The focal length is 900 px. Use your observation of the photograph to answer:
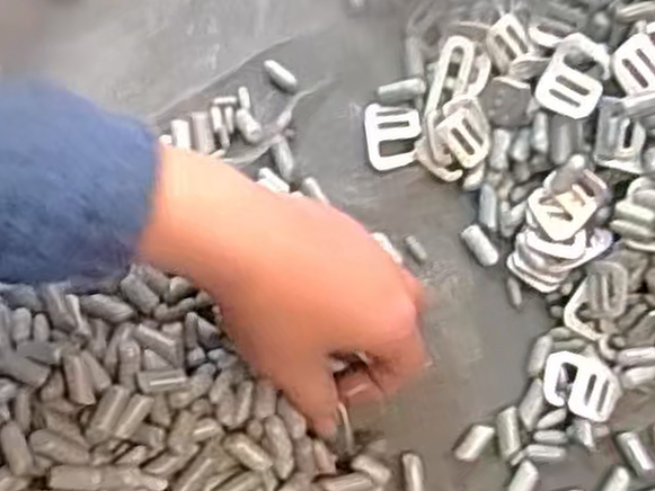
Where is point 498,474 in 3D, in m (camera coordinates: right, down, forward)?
(0.078, 0.105, 0.415)

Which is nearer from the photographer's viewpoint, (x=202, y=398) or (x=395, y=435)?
(x=202, y=398)

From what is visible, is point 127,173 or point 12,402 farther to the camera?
point 12,402

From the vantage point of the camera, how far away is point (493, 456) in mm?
417

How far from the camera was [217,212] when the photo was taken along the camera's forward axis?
0.30 metres

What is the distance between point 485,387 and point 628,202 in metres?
0.10

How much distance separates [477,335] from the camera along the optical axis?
425mm

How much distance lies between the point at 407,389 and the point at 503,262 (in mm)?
75

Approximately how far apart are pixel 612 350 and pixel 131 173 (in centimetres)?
24.7

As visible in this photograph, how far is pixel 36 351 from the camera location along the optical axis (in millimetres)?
352

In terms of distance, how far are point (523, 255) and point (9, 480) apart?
0.24m

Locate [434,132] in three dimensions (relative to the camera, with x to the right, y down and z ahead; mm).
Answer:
(50, -53, 424)

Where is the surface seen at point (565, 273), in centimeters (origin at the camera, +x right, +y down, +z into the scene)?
(10.8, 1.3, 41.6)

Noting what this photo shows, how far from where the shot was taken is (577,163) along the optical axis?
40.7 cm

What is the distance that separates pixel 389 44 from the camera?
443 millimetres

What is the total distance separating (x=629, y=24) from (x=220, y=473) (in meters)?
0.26

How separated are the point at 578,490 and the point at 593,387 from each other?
0.154 feet

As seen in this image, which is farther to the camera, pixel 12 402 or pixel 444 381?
pixel 444 381

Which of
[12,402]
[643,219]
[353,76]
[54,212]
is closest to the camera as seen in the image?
[54,212]

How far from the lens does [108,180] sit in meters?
0.28

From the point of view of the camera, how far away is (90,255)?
285mm

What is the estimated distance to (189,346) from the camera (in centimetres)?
38.5

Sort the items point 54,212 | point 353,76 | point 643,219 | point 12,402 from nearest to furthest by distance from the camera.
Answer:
point 54,212 → point 12,402 → point 643,219 → point 353,76
